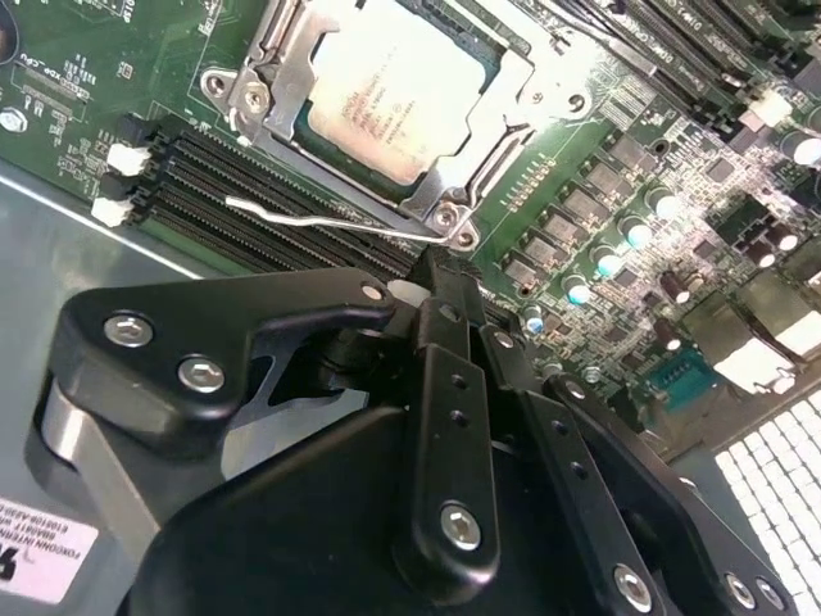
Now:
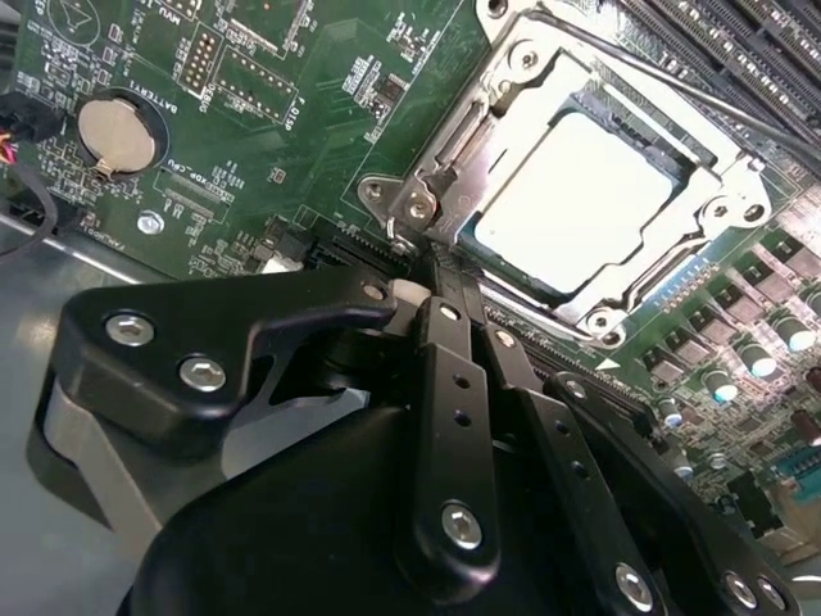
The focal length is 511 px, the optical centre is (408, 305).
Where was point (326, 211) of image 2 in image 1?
[176, 107]
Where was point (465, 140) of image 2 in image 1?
[284, 25]
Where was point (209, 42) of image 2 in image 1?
out of view
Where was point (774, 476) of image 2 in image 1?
[648, 390]
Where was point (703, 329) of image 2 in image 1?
[546, 225]
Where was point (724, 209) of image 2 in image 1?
[540, 96]
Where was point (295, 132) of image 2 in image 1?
[134, 25]
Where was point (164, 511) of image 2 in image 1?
on the gripper
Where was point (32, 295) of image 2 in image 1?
out of view
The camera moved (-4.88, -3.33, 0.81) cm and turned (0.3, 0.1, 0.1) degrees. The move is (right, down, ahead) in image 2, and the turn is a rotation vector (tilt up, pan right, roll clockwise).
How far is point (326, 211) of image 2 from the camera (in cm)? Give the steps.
In image 1: (176, 107)
Lens distortion: small
Corrected for the turn = (176, 107) rotated by (-0.3, -0.1, -0.1) degrees = (175, 110)
Shift in x = 175 - 326 = -151 px
Pixels from centre = 175 - 408 = -233 px
Depth = (focal length * move right - pixels from centre * move ahead) / shift = (511 * (-4.88) - (-233) * 0.81) / (-151) = (-2493.68 - (-188.73)) / (-151) = -2304.95 / (-151) = 15.3 cm
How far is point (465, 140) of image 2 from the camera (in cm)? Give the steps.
In image 1: (284, 25)
Lens distortion: small
Corrected for the turn = (284, 25) rotated by (-0.3, -0.1, -0.1) degrees = (283, 29)
Shift in x = 283 - 465 = -182 px
Pixels from centre = 283 - 408 = -125 px
Depth = (focal length * move right - pixels from centre * move ahead) / shift = (511 * (-4.88) - (-125) * 0.81) / (-182) = (-2493.68 - (-101.25)) / (-182) = -2392.43 / (-182) = 13.1 cm
